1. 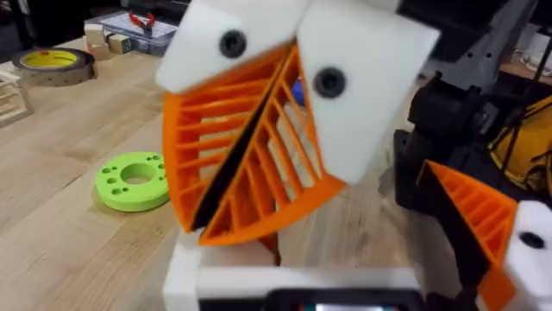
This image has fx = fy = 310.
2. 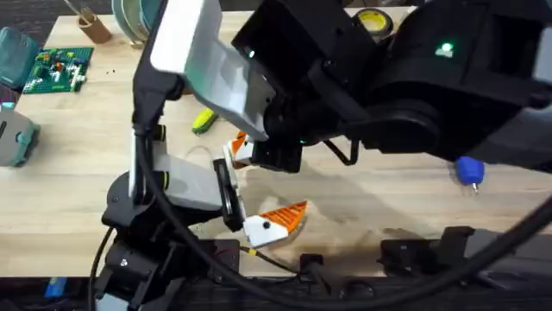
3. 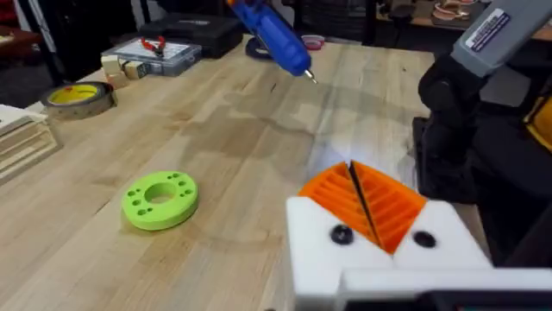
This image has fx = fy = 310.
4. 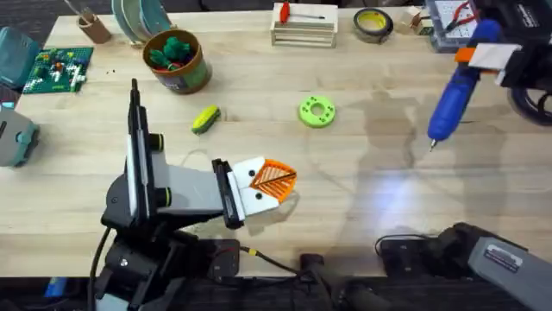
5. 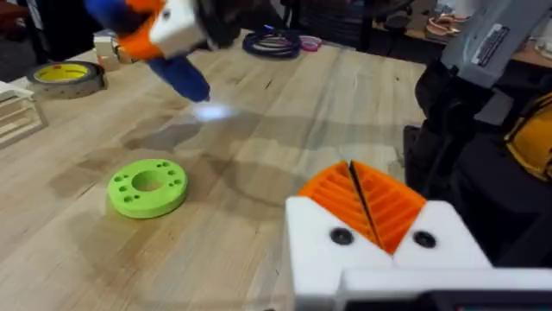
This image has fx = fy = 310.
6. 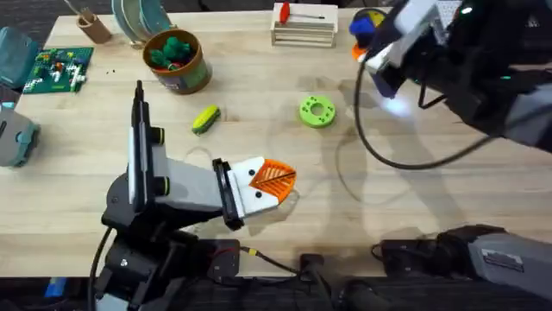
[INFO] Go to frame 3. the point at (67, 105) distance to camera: 54.0 cm
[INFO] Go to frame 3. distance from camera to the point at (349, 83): 68.2 cm
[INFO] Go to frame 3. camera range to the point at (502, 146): 122.7 cm
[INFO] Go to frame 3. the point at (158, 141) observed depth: 50.5 cm
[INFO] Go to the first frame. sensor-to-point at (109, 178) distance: 35.2 cm
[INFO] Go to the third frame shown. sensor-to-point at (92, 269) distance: 32.1 cm
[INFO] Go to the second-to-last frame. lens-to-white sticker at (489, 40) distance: 34.5 cm
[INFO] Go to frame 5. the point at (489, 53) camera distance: 35.0 cm
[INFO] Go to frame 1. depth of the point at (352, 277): 8.0 cm
